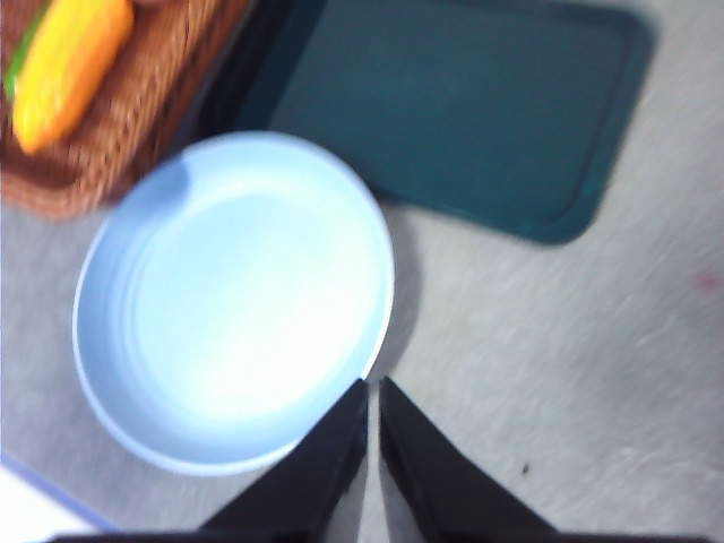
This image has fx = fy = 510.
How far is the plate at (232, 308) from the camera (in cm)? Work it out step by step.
Physical span ≈ 20.3 cm
Edges: (104, 425), (357, 177)
Apparent span = √((357 − 104)² + (425 − 177)²) = 354 px
Distance = focal length × physical span / apparent span = 510 × 20.3 / 354 = 29.2 cm
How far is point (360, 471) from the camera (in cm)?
9.9
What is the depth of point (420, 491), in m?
0.073
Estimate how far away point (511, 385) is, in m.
0.271
